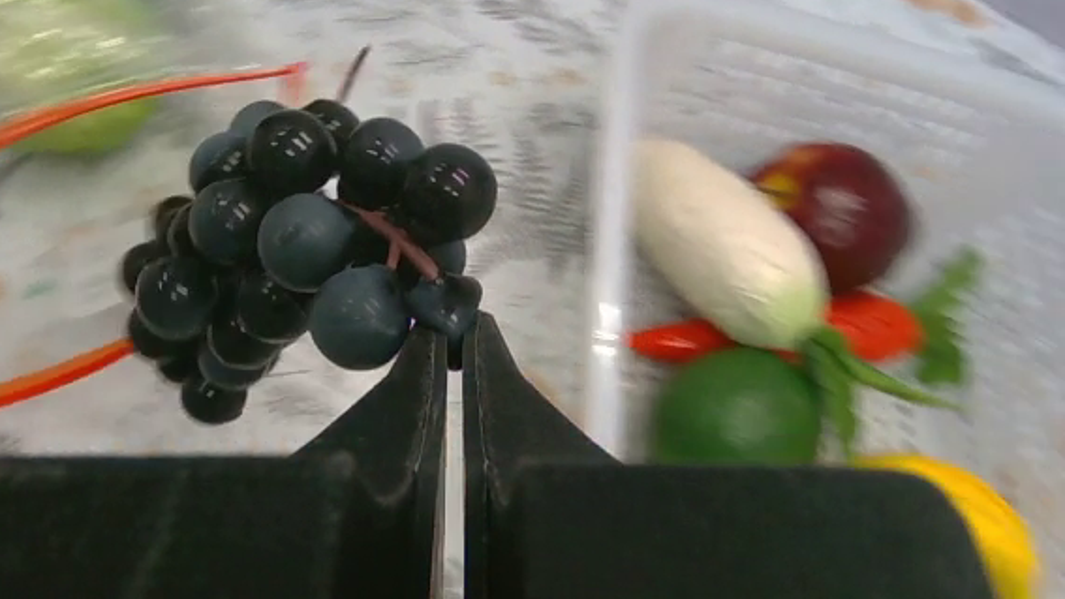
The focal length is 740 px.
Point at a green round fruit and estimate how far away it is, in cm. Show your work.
Position in the image: (737, 406)
Opposite edges: (657, 404), (820, 407)
Size in pixels = √((820 - 657)² + (407 - 404)²) = 163 px
True size ≈ 6.7 cm
Depth = focal length · true size / size in pixels = 740 · 6.7 / 163 = 30.4 cm
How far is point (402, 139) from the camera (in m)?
0.144
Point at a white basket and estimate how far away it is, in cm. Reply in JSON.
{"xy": [733, 76], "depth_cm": 35.7}
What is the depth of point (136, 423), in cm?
30.4
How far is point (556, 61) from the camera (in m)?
0.433
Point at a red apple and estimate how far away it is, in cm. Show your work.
Position in the image: (833, 188)
Opposite edges: (799, 145), (888, 269)
Size in pixels = √((888 - 799)² + (269 - 145)²) = 153 px
True size ≈ 7.2 cm
Depth = focal length · true size / size in pixels = 740 · 7.2 / 153 = 34.8 cm
